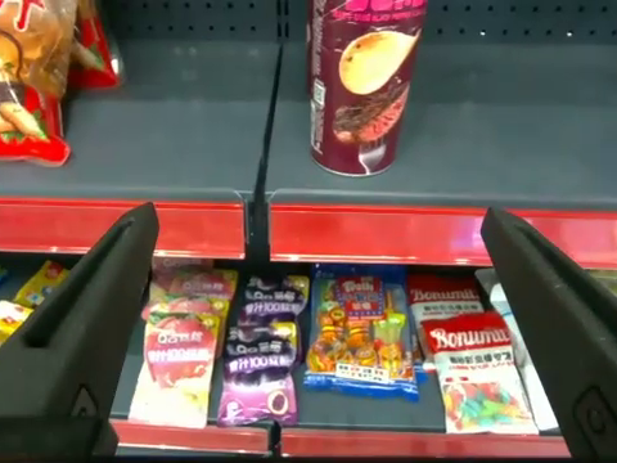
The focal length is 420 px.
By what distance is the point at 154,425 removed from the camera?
569 mm

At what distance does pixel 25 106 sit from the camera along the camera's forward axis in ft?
1.021

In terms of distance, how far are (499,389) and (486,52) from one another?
17.47 inches

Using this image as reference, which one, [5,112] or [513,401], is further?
[513,401]

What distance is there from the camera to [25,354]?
7.3 centimetres

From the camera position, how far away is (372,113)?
10.68 inches

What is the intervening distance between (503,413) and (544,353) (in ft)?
1.898

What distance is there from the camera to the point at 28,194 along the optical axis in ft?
0.957

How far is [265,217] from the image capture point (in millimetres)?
293

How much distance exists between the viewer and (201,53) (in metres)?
0.462

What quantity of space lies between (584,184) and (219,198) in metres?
0.254

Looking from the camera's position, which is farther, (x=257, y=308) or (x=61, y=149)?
(x=257, y=308)

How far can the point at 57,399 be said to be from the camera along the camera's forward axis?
0.068 m

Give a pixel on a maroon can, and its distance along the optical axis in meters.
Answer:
(363, 84), 0.258 meters

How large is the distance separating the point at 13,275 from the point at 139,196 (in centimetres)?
61.5

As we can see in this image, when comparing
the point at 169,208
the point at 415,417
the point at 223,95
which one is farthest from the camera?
the point at 415,417

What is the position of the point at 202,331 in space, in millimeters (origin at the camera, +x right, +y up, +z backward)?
(-160, -150, -626)

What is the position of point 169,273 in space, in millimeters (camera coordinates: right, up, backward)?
(-246, -74, -732)
